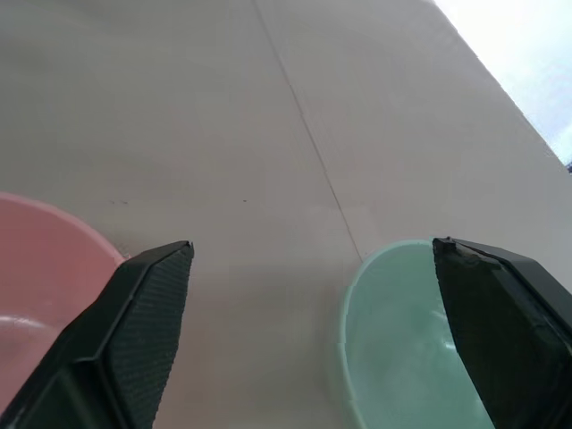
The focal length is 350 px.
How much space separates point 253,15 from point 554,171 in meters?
0.441

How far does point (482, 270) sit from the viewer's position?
0.248 feet

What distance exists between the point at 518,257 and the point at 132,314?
0.080m

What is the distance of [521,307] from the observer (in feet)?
0.208

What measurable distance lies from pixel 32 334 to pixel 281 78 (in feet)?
0.936

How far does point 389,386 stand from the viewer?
0.208m

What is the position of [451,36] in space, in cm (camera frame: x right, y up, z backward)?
(29.6, 30.9, -60.6)

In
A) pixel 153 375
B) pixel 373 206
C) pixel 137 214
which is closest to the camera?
pixel 153 375

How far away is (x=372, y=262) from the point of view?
18.1 cm

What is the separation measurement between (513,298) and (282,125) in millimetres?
261

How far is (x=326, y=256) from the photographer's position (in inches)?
9.79

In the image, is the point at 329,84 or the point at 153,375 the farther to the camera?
the point at 329,84

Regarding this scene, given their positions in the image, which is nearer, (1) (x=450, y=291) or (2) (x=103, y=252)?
(1) (x=450, y=291)

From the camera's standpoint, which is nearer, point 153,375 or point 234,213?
point 153,375

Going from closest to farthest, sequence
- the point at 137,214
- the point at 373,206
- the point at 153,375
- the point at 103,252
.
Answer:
the point at 153,375, the point at 103,252, the point at 137,214, the point at 373,206

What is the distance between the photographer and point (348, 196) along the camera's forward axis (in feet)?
0.954

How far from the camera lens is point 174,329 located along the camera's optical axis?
0.283 ft

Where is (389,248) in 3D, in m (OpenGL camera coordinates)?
(0.057, -0.018, -0.185)

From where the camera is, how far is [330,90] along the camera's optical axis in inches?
14.35

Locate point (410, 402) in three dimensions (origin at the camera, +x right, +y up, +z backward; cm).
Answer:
(7.7, -11.2, -20.8)

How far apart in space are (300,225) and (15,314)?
0.170 metres

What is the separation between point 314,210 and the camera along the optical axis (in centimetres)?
26.8
